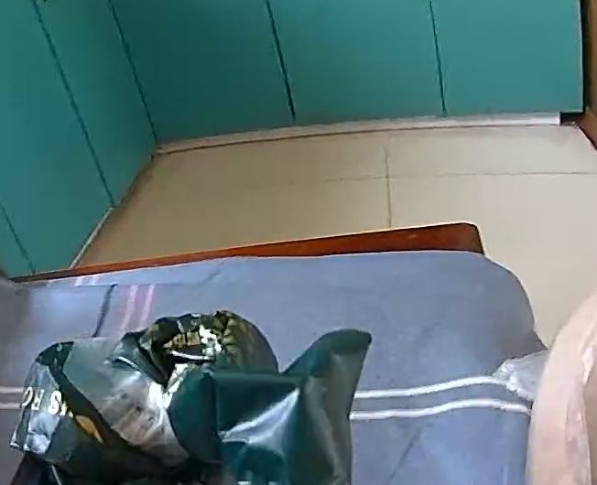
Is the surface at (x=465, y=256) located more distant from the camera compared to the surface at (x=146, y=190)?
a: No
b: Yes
a
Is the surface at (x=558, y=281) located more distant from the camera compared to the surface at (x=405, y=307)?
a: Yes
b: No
a
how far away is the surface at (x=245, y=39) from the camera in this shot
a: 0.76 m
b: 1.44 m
b
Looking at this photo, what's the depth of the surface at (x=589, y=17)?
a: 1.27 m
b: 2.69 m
a
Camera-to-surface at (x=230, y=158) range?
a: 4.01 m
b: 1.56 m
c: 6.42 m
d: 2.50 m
b
